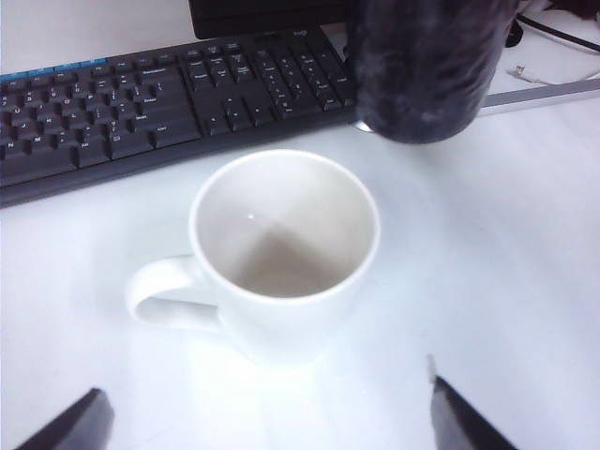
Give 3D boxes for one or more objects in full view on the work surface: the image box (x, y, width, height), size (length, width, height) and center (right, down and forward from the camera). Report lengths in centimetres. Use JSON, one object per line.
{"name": "white mug", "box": [126, 150, 254, 215], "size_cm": [11.4, 8.0, 12.2], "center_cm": [-2.5, 3.1, 23.9]}

